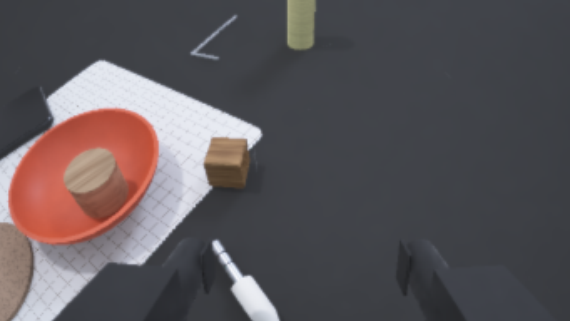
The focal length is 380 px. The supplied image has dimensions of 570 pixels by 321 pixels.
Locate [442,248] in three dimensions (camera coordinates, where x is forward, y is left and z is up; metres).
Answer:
(0.205, -0.092, -0.051)

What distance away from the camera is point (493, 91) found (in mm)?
309

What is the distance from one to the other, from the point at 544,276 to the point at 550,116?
17.6 centimetres

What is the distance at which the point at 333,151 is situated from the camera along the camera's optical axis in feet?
0.846

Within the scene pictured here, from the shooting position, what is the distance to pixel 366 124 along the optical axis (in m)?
0.276

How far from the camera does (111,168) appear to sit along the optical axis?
0.209 meters

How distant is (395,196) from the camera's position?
0.231 meters

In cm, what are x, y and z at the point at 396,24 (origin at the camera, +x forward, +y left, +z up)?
(38.7, -12.1, 15.2)

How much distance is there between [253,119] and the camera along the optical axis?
281 millimetres

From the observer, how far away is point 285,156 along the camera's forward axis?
0.255 meters

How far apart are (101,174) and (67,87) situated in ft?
0.568

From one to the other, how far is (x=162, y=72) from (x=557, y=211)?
343 millimetres

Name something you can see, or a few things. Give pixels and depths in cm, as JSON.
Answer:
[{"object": "plug", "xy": [248, 293], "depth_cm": 17.8}, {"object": "cylinder", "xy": [96, 183], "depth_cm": 20.2}, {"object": "cube", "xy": [226, 163], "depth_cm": 22.0}, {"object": "bowl", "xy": [50, 157], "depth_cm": 24.1}, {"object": "hex key", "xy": [209, 39], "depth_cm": 36.1}]

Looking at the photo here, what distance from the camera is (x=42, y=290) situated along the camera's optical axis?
7.38 inches
